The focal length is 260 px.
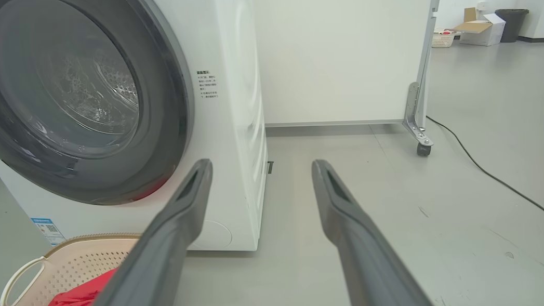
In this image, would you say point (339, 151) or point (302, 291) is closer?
point (302, 291)

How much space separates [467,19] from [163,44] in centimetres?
329.4

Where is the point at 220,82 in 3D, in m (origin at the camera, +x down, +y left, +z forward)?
(-0.114, 0.085, 0.413)

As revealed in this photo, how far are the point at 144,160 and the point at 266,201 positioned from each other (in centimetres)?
44.7

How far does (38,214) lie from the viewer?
0.581 m

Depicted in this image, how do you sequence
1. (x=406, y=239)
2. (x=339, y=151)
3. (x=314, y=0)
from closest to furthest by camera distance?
(x=406, y=239) < (x=314, y=0) < (x=339, y=151)

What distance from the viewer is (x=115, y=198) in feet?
1.582

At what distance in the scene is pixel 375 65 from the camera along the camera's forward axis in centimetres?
95.4

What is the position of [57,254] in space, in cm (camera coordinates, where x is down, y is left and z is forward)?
(22.2, 46.7, 49.8)

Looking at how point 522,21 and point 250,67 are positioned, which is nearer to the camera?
point 250,67

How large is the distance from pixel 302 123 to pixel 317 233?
53.6 cm

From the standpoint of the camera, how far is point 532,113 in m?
1.162

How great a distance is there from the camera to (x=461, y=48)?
8.001ft

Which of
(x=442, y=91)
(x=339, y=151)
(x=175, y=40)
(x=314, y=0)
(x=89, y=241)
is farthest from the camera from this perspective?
(x=442, y=91)

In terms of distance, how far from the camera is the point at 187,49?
0.388 m

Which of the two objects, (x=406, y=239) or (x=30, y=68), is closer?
(x=30, y=68)

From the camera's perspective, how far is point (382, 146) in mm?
1040

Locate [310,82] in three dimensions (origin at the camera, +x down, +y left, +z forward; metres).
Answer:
(-0.268, -0.147, 1.001)

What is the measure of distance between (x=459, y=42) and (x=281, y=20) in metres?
2.562

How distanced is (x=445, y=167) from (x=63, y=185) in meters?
1.093

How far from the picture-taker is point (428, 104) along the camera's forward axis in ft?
4.475

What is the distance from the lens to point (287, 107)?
3.463 feet

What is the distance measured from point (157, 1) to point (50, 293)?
23.94 inches
